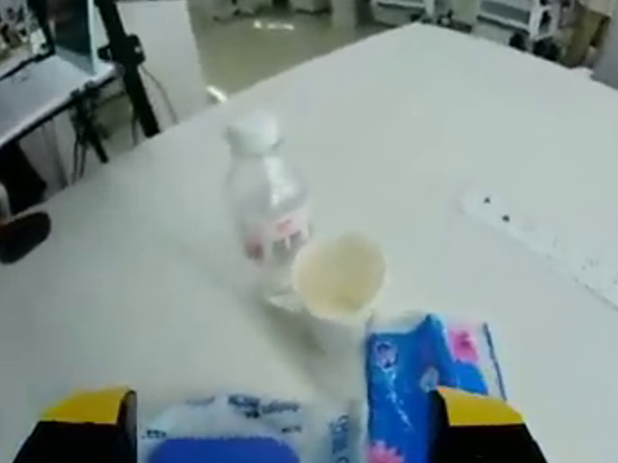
- From the camera, how far is the spot at pixel (62, 220) in inches? A rough figure will do. Number only.
= 18
- depth of the spot at pixel (281, 447)
(in inches) A rough figure will do. Number only.
= 9
- quick check: the spot at pixel (489, 341) or the spot at pixel (58, 238) closer to cam?
= spot at pixel (489, 341)
